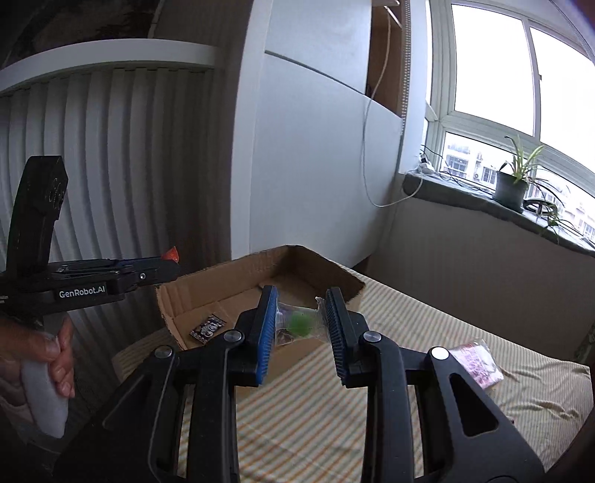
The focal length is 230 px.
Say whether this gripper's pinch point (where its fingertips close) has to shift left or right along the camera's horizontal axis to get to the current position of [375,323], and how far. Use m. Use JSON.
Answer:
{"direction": "right", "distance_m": 0.121}

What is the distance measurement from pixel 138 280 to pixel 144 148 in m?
0.280

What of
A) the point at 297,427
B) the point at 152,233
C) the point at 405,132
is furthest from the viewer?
the point at 405,132

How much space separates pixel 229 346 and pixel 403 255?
0.839 metres

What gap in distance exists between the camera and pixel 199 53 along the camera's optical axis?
0.692 feet

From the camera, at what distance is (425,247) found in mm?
730

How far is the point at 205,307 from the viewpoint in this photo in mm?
315

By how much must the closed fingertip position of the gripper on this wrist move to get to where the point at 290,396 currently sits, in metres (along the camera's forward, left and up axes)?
(0.078, 0.009, -0.142)

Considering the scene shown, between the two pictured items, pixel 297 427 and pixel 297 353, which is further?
pixel 297 353

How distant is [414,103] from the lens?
0.694 meters

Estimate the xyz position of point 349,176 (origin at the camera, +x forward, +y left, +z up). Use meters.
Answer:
(0.532, -0.123, 0.141)

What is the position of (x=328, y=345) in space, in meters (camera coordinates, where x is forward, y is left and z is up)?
(0.283, -0.040, -0.150)

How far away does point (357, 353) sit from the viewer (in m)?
0.072

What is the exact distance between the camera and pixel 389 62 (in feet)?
1.970

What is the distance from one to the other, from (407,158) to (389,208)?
223mm

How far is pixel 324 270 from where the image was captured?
0.379 m

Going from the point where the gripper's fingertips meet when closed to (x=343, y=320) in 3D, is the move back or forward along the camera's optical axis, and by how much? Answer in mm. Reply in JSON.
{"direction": "back", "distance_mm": 41}

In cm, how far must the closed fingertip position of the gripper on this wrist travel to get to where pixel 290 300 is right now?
24.0

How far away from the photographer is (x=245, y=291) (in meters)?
0.368

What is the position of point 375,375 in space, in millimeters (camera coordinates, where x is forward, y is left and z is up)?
(59, -24, -44)

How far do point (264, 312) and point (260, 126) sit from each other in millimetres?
284

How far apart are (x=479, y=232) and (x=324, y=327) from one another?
29.51 inches

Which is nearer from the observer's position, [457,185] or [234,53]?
[234,53]

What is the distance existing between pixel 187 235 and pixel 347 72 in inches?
18.53

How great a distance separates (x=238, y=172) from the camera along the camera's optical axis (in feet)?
0.972

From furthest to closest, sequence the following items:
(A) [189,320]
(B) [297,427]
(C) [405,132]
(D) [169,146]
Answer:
(C) [405,132]
(D) [169,146]
(A) [189,320]
(B) [297,427]

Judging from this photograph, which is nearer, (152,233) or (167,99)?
(167,99)
